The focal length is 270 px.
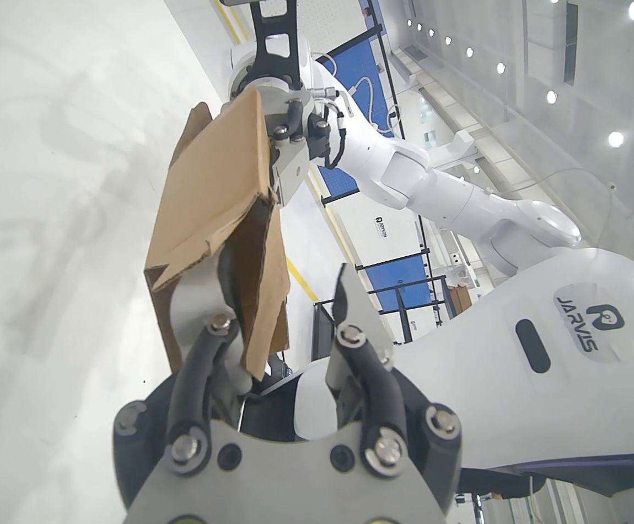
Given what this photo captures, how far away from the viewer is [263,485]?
50mm

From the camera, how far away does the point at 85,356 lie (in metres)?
0.20

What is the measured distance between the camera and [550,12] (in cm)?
325.5

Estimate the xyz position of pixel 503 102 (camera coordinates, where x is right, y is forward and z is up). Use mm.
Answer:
(3241, 4778, 2771)

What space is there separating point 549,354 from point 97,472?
0.48m

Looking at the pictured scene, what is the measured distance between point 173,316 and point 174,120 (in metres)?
0.43

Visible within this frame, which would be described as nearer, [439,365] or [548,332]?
[548,332]

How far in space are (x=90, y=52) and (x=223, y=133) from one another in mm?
322

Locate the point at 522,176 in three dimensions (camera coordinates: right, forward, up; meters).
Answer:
(3.436, 4.647, 1.420)

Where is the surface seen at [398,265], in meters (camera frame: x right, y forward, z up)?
(1.152, 3.895, -0.058)

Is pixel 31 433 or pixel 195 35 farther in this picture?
pixel 195 35

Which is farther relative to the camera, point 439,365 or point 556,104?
point 556,104

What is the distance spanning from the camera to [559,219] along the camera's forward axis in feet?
1.40

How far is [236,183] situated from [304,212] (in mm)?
2829

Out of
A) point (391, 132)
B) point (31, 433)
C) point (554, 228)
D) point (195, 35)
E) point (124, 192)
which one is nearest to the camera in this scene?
point (31, 433)

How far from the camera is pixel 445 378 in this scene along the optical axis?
40.2 centimetres

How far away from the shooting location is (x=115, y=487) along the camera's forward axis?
0.20m

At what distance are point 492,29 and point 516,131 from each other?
5.398ft

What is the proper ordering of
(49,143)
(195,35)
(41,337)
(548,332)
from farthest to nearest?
(195,35) → (548,332) → (49,143) → (41,337)

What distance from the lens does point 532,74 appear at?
3.98 metres

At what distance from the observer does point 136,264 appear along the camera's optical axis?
28.0 centimetres

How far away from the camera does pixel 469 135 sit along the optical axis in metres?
5.29

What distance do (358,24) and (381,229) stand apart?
2.31 metres
